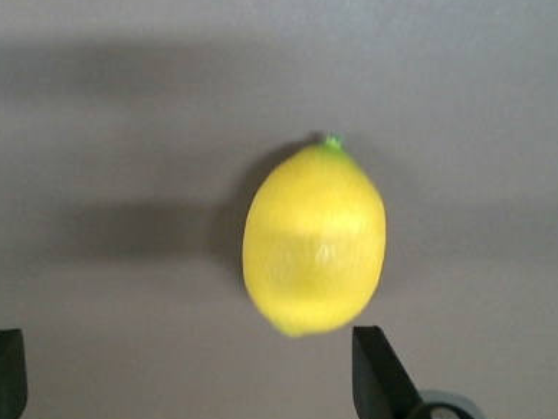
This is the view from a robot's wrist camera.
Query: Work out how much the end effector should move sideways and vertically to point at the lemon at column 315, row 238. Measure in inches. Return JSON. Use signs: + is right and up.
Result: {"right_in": 1.9, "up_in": 0.3}
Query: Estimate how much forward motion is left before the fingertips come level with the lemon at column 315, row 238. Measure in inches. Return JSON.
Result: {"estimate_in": 2.6}
